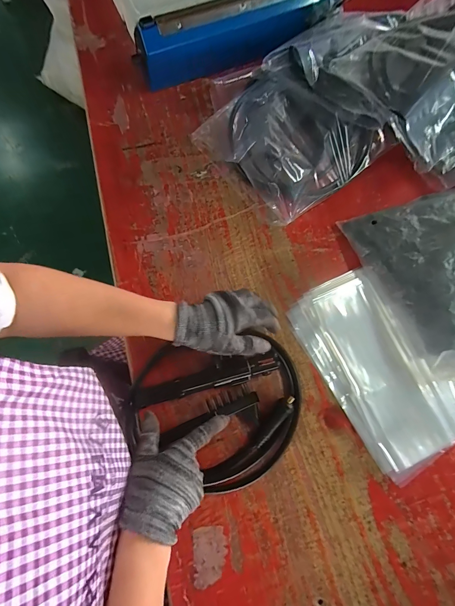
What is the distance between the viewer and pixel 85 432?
27.6 centimetres

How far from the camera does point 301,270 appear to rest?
47.4 cm

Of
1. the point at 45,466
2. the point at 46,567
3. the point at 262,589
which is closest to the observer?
the point at 46,567

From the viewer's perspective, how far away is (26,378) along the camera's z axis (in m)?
0.24

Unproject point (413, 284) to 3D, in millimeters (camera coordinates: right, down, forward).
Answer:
(266, -26, 418)

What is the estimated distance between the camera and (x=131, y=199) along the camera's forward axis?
1.627 ft

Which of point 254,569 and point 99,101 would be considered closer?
point 254,569

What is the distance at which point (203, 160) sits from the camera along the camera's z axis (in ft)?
1.69

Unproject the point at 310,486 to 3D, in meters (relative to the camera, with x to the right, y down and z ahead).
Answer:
(0.113, 0.249, 0.395)

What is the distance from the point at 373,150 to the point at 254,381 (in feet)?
1.49

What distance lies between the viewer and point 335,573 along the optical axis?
371mm

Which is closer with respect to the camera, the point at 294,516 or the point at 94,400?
the point at 94,400

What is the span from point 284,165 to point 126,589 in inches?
21.76

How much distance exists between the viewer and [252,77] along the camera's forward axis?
1.747ft

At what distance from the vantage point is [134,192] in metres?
0.50

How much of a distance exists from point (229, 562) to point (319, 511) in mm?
131

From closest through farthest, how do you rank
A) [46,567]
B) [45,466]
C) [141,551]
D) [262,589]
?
[46,567], [45,466], [141,551], [262,589]

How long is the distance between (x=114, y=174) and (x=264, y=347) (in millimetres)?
394

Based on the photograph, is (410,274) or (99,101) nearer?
(410,274)

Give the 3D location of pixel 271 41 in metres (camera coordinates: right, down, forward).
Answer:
(0.088, -0.524, 0.587)

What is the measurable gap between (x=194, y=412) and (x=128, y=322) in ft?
0.54

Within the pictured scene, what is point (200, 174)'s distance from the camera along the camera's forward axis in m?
0.51

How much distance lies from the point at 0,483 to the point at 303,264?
17.08 inches
